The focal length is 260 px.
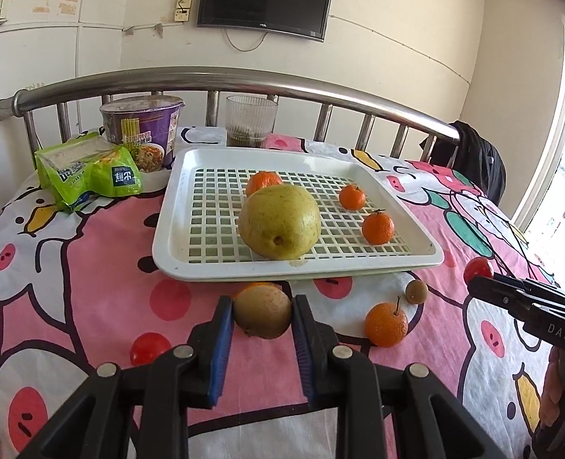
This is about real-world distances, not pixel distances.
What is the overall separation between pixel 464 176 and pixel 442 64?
1.449 meters

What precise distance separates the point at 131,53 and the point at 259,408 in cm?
179.9

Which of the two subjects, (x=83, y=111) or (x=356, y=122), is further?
(x=356, y=122)

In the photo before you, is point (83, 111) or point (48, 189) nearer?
point (48, 189)

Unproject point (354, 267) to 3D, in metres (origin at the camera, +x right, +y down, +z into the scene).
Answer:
(0.063, 0.033, 0.217)

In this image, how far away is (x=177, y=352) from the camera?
0.243ft

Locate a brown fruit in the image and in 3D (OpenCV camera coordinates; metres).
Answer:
(262,311), at (-0.008, 0.035, 0.107)

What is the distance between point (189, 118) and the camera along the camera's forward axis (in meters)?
1.463

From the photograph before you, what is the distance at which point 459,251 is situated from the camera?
35.3 cm

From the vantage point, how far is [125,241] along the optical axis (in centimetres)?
22.9

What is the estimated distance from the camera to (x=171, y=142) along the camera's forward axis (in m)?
0.356

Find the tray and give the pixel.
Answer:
[425, 260]

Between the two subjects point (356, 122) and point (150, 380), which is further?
point (356, 122)

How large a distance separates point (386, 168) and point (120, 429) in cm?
63.8

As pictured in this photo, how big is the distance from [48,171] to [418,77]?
7.028 feet

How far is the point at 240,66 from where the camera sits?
1335mm

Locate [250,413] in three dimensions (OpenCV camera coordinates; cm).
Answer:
(-1.8, 12.0, 13.6)

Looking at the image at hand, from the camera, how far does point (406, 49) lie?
1361mm

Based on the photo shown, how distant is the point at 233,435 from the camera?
122 millimetres
